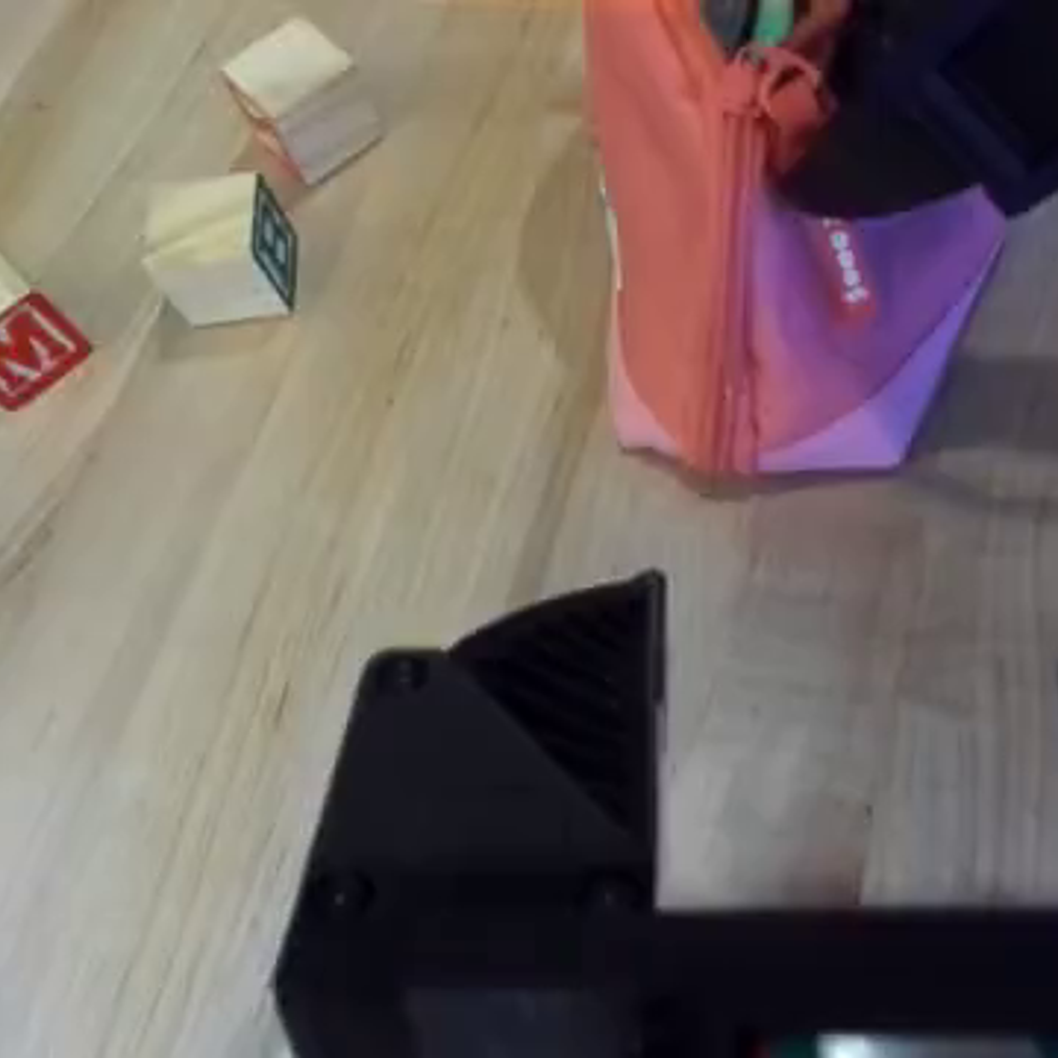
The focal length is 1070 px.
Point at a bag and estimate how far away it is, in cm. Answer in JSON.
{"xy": [789, 312], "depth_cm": 23.1}
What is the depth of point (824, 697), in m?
0.255
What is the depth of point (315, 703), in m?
0.264
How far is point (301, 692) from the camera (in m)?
0.266
